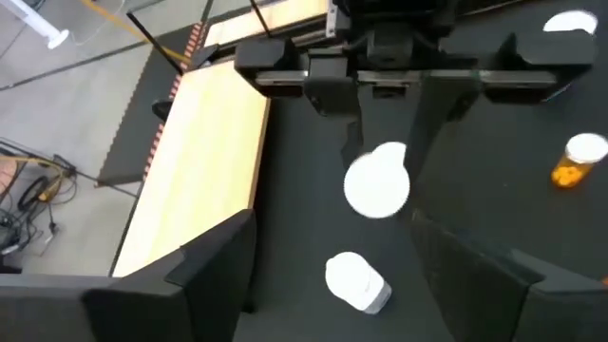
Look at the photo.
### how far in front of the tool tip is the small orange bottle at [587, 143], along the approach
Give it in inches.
Something like 6.2 in.

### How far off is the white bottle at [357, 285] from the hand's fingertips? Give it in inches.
Something like 6.7 in.

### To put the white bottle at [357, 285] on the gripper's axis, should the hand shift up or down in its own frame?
Move down.

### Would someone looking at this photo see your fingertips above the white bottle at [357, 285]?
Yes.

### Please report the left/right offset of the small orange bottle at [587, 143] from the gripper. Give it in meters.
Should be 0.230 m to the right.

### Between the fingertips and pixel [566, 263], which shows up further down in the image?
In the image, pixel [566, 263] appears further down.

